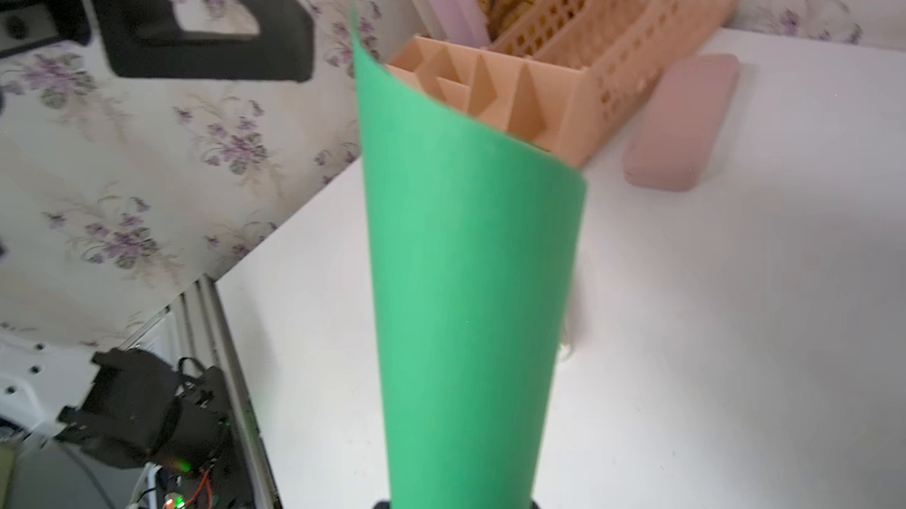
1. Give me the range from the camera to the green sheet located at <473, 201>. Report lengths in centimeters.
4.9 cm.
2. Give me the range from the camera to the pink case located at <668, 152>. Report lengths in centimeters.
40.8 cm.
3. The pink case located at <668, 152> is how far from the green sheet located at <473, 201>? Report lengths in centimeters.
43.2 cm.
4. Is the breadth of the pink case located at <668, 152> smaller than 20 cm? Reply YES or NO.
YES.
